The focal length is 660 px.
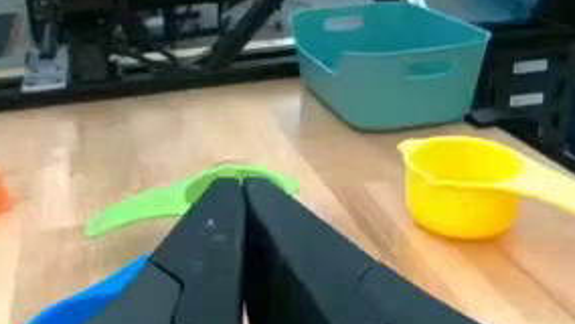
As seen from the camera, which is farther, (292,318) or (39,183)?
(39,183)

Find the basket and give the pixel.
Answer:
[389,55]

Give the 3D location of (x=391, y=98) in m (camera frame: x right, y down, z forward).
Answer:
(0.091, -0.059, 0.612)

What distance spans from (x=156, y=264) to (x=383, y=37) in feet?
2.40

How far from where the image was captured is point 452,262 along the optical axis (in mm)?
440

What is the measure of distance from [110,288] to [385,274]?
0.28 metres

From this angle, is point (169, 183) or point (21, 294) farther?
point (169, 183)

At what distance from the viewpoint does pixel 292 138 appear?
620 millimetres

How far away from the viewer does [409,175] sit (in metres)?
0.47

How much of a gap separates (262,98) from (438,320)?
0.67 metres

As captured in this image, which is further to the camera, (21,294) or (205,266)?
(21,294)

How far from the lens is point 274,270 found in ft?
0.27

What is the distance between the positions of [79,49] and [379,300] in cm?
70.8

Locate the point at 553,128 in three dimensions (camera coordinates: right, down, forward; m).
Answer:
(0.336, -0.046, 0.912)

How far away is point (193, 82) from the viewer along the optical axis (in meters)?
0.76

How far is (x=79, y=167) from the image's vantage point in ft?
1.86

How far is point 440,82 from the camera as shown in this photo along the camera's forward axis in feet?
2.02

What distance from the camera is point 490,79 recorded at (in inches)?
33.76
